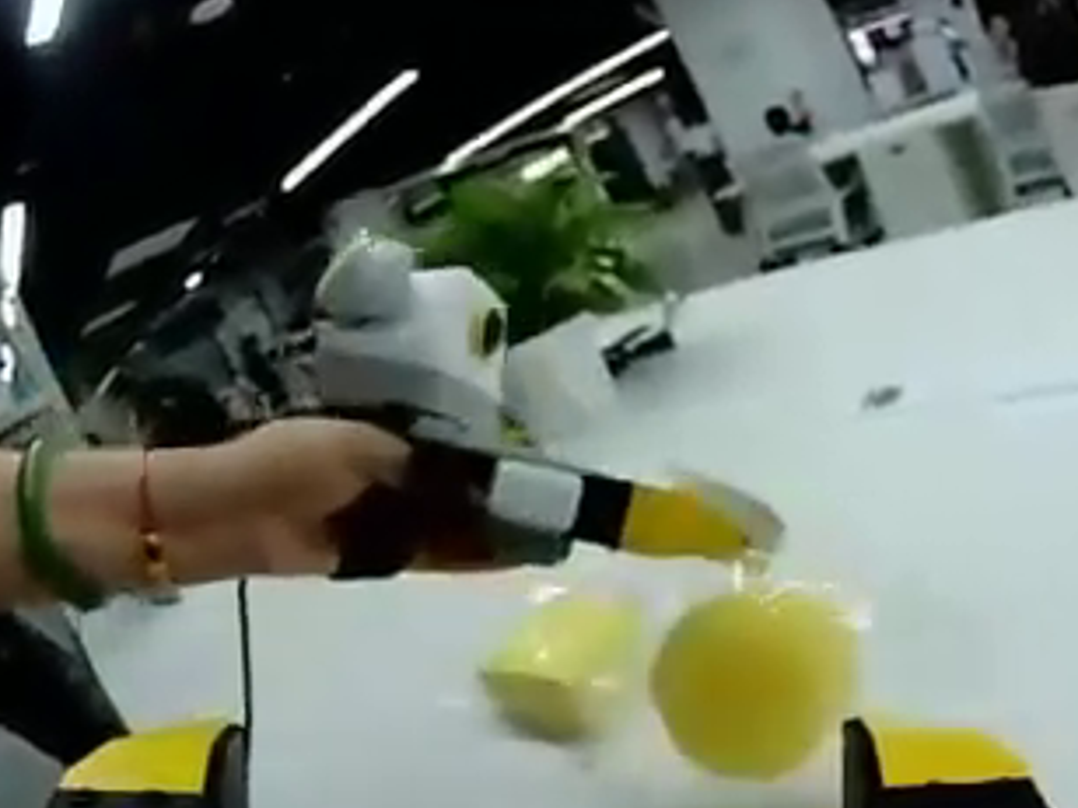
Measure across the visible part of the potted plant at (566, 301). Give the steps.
True size ≈ 29.8 cm
Opposite edges: (495, 178), (611, 378)
Apparent size = √((611 − 495)² + (378 − 178)²) = 231 px
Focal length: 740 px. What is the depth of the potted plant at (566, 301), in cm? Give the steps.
Depth = focal length × true size / apparent size = 740 × 29.8 / 231 = 95.5 cm
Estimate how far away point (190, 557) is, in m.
0.263
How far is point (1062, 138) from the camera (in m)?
2.107
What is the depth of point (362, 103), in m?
4.876
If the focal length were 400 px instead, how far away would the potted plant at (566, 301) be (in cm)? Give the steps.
Depth = focal length × true size / apparent size = 400 × 29.8 / 231 = 51.6 cm
